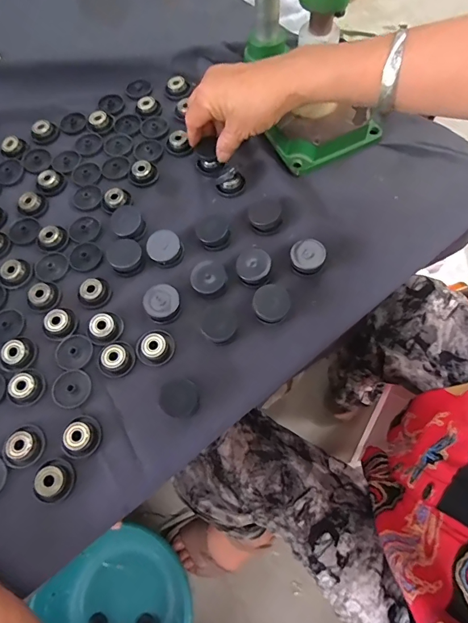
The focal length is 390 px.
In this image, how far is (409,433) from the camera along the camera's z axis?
1.606ft

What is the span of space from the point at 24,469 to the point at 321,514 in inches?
10.61

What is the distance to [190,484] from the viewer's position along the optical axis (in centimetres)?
39.7

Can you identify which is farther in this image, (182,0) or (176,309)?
(182,0)

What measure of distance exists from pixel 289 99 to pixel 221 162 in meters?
0.112

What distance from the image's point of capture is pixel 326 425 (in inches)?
30.99

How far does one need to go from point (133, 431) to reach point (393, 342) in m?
0.316

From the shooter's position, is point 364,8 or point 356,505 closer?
point 356,505

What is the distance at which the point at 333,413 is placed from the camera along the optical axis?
2.545ft

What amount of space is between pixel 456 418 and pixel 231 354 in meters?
0.217

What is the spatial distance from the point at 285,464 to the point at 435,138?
0.390m

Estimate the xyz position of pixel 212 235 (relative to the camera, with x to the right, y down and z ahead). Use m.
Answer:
(-0.022, -0.076, 0.389)

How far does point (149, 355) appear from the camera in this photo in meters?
0.348

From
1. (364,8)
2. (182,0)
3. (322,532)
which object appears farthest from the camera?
(364,8)

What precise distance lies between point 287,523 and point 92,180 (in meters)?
0.420

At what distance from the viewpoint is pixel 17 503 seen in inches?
12.28

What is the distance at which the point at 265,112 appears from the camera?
355 millimetres

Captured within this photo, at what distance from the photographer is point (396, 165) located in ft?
1.422

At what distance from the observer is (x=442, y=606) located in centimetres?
24.8

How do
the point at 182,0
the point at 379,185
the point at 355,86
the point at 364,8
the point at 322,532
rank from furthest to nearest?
1. the point at 364,8
2. the point at 182,0
3. the point at 379,185
4. the point at 322,532
5. the point at 355,86

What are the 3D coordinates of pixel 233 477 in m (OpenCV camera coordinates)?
(0.000, 0.160, 0.379)

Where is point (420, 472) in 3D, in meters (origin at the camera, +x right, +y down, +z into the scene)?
(0.172, 0.149, 0.363)
